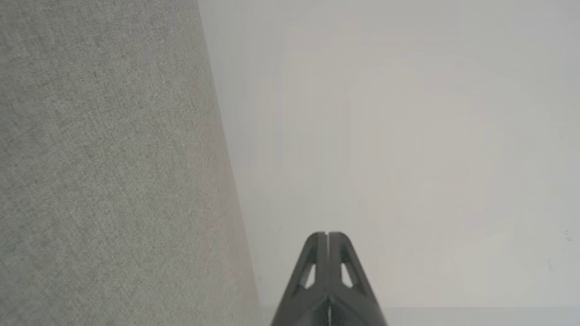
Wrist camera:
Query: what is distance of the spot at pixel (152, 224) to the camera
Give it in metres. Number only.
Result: 0.234
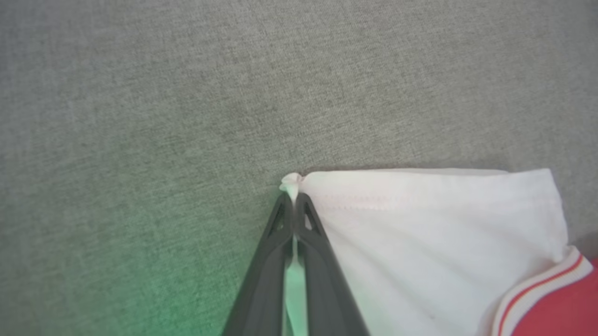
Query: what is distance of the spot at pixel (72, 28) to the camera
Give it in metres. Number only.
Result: 0.082
